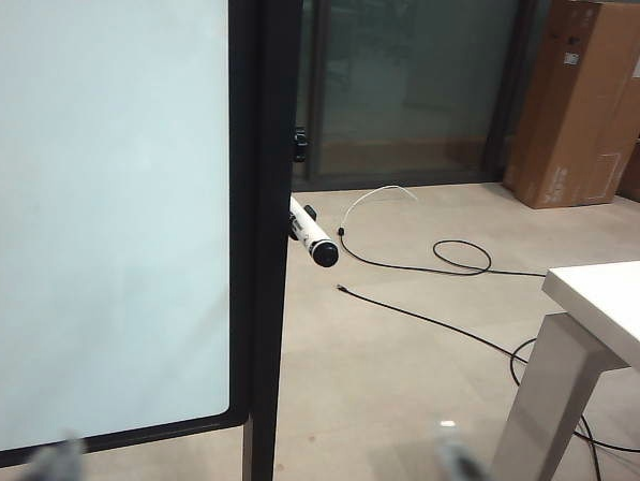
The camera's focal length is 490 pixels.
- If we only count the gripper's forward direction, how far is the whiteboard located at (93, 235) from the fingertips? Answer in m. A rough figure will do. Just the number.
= 0.19
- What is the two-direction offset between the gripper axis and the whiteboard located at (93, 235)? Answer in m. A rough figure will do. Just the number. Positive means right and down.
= [-0.12, 0.06]
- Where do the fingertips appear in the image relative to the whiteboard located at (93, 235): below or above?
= below
